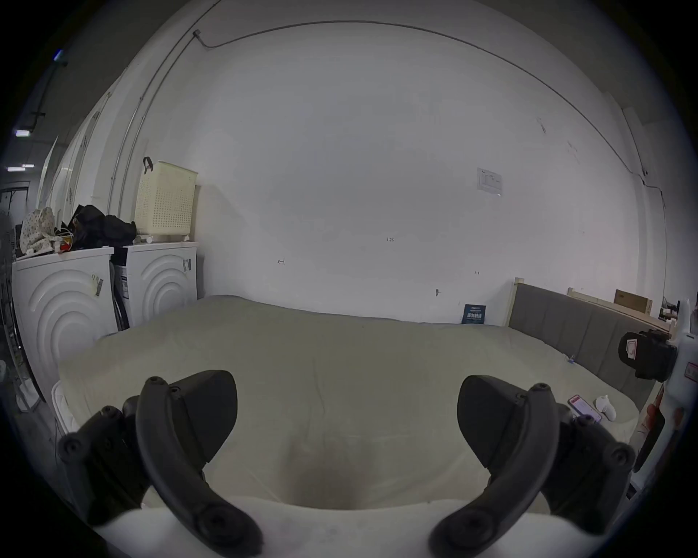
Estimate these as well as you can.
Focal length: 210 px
Q1. Please verify whether the lens is less than 800mm from the spot at pixel x=246, y=181. True or false?
A1. false

Q2. Camera distance of the spot at pixel x=396, y=258, in mm? No need to be exact. Reply in plain English.
A2. I'd say 1191mm.

Q3. depth from camera for the spot at pixel x=228, y=246
(in mm) No need to be exact. Reply in plain English.
A3. The spot at pixel x=228, y=246 sits about 1218mm away.

Q4. Guess how far the spot at pixel x=344, y=339 is from the lens. (in mm) No need to be exact. Reply in plain English.
A4. Roughly 846mm from the viewpoint.

Q5. distance from the spot at pixel x=205, y=235 to the spot at pixel x=344, y=339, in mm? No need to be exact. Reply in plain English.
A5. Around 1201mm, point to point.

Q6. the spot at pixel x=205, y=235 vs the spot at pixel x=410, y=391, which is further away
Reply in plain English.
A6. The more distant is the spot at pixel x=205, y=235.

Q7. Say the depth of the spot at pixel x=207, y=261. (in mm) No need to be exact. Reply in plain English.
A7. About 1242mm from the camera.

